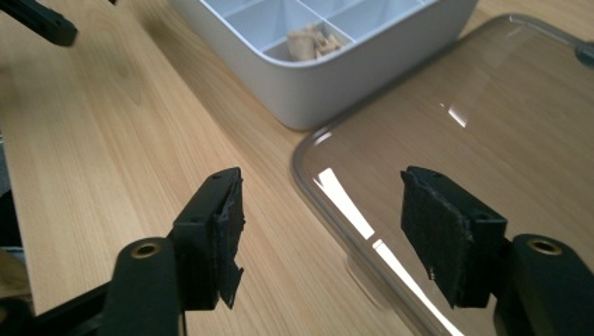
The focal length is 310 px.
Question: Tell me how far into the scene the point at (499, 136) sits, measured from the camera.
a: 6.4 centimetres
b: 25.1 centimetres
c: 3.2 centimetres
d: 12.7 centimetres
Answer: b

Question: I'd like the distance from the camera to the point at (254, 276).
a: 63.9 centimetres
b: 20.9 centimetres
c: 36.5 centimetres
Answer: b

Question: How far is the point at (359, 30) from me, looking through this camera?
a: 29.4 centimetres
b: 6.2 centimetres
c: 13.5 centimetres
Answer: a

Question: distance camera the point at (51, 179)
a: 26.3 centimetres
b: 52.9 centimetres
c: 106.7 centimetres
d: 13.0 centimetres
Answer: a

